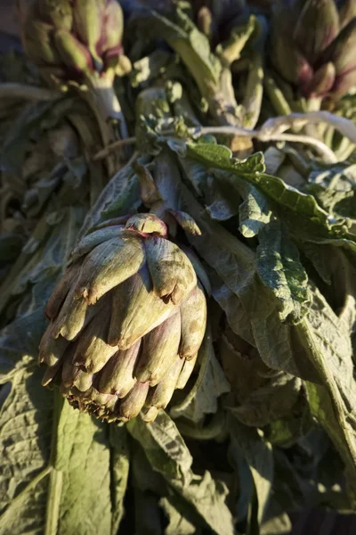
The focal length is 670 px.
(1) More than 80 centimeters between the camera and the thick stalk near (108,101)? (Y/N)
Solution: N
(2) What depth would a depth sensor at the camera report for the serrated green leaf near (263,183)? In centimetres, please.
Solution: 35.5
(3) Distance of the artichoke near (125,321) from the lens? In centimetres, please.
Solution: 31.4
